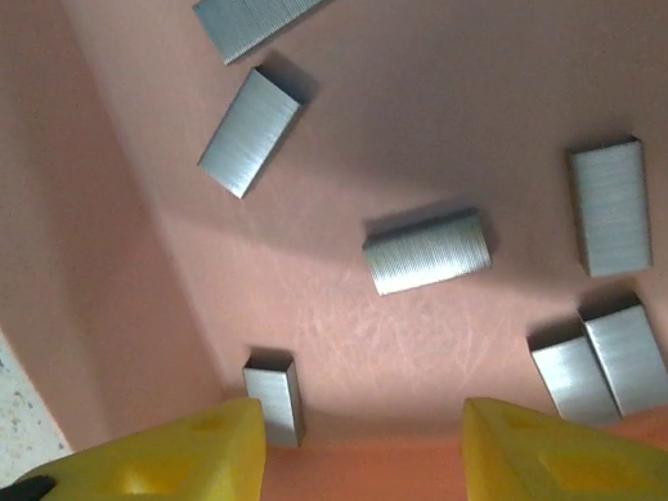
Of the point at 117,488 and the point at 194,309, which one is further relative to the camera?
the point at 194,309

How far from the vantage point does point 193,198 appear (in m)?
0.122

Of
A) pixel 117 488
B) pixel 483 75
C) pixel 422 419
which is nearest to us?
pixel 117 488

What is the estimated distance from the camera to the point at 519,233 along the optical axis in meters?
0.106

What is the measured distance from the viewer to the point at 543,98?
3.70 inches

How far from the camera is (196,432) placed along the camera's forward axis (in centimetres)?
7.8

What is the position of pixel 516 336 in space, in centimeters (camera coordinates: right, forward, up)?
(4.3, 11.7, -2.0)

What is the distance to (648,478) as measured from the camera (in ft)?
0.200

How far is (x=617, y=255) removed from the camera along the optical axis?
99mm

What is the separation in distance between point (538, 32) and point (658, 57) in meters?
0.022

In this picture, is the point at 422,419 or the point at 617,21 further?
the point at 422,419

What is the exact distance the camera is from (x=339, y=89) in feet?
0.336

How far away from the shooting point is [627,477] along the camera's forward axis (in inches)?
2.51

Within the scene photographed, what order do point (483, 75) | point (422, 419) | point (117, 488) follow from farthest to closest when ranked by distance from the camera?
point (422, 419) → point (483, 75) → point (117, 488)

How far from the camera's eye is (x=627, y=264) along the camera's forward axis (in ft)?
0.326

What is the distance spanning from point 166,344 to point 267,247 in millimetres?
35

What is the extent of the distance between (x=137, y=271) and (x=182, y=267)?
14 millimetres

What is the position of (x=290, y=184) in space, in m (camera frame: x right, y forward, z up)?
(-0.010, 0.114, 0.015)

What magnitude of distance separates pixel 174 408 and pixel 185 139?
2.56 inches

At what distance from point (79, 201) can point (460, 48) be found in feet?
0.274

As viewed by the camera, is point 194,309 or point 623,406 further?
point 194,309

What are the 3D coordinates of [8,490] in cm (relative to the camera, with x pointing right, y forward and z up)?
(-4.0, 6.4, -2.9)

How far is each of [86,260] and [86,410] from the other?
0.099 ft
